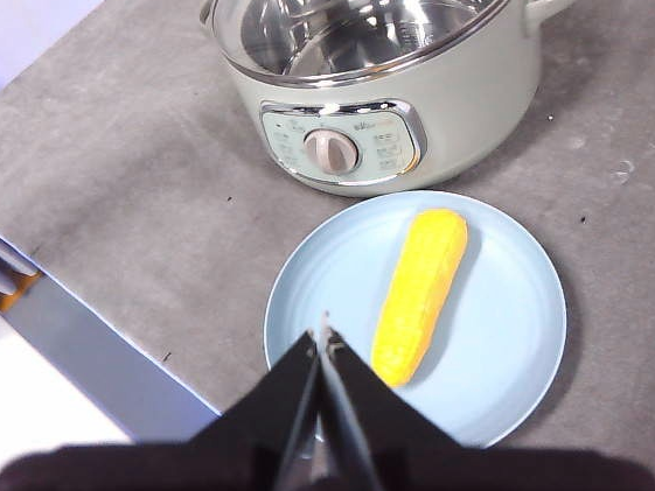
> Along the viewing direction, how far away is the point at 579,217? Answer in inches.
15.0
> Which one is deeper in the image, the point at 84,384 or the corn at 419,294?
point at 84,384
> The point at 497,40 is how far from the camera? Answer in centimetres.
33.8
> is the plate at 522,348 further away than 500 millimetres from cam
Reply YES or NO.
NO
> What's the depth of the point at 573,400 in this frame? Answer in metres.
0.316
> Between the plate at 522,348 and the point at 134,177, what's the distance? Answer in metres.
0.416
